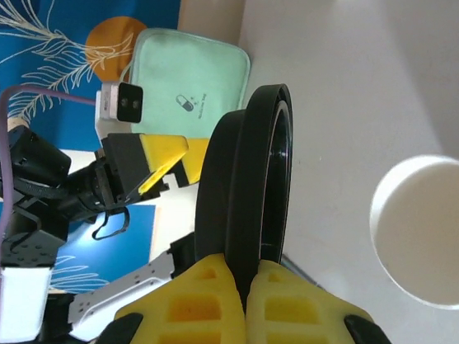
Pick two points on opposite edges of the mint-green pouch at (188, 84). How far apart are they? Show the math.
Real size ≈ 22.8 cm
Edge pixels: (130, 78), (245, 90)
Size in the image = √((245 − 130)² + (90 − 78)²) = 116 px
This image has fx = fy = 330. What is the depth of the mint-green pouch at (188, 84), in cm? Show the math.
Depth = focal length × real size / size in the image = 330 × 22.8 / 116 = 64.9 cm
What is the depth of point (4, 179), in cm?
31.0
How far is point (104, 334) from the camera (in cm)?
5.7
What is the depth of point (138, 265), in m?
0.842
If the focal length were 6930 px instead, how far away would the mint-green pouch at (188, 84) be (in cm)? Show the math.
Depth = focal length × real size / size in the image = 6930 × 22.8 / 116 = 1362.1 cm
